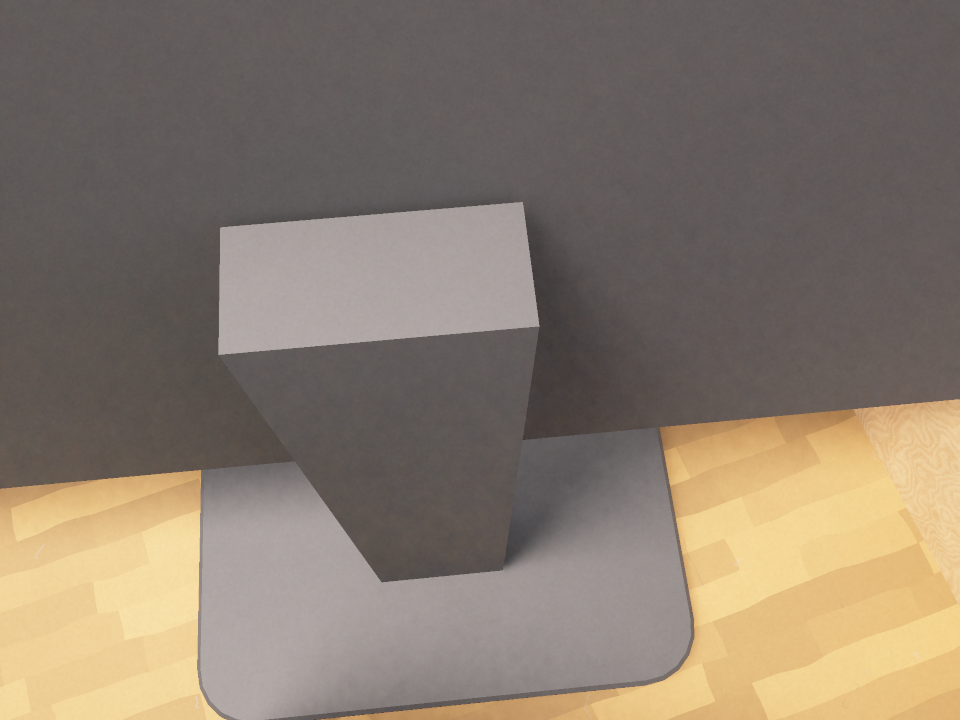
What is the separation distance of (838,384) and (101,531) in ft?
1.085

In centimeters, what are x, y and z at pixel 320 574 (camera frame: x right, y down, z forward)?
(-7.2, 9.7, 40.4)

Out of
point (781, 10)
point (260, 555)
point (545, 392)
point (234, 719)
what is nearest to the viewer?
point (781, 10)

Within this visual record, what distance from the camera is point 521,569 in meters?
0.405

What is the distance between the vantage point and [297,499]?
16.41 inches

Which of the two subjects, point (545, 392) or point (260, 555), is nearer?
point (545, 392)

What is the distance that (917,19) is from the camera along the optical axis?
130 mm

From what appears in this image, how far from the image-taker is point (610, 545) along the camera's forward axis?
1.341 feet

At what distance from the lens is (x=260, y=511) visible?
1.360 ft

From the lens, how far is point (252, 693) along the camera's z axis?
385 mm

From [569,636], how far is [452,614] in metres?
0.052

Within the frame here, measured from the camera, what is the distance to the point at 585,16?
0.123 meters

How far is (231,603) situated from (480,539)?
13.8 centimetres

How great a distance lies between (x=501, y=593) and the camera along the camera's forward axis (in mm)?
401

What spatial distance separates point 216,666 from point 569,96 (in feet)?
1.086

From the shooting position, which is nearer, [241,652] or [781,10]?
[781,10]

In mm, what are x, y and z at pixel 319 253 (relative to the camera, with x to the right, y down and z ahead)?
(-29, -19, 159)

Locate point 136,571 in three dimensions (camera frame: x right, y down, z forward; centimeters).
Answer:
(-15.9, 9.8, 41.4)

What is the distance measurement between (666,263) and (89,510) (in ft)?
1.101

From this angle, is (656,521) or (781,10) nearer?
(781,10)

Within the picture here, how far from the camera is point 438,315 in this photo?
0.155 m

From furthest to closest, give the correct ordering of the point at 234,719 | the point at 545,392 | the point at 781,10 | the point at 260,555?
the point at 260,555 → the point at 234,719 → the point at 545,392 → the point at 781,10

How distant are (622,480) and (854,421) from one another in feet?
0.402
